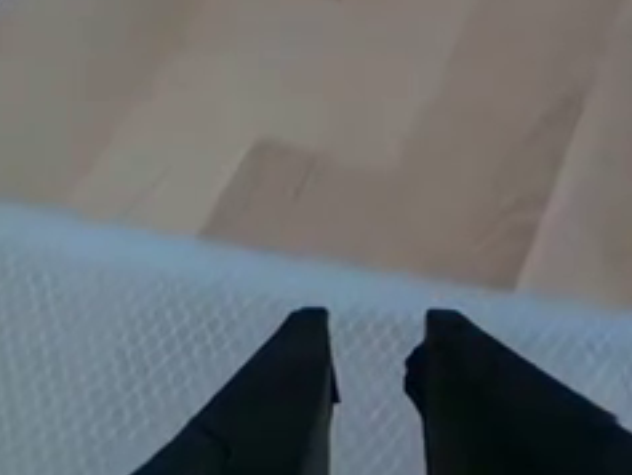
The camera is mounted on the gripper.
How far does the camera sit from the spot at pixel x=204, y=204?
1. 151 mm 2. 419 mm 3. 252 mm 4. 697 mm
3. 252 mm
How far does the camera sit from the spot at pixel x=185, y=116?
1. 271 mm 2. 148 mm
1. 271 mm
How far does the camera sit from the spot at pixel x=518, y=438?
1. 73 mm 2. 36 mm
1. 73 mm
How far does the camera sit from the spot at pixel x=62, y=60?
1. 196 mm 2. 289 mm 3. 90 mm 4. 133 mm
2. 289 mm
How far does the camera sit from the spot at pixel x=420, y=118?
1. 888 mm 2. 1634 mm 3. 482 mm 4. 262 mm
4. 262 mm
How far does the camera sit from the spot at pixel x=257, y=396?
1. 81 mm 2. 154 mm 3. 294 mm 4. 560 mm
1. 81 mm
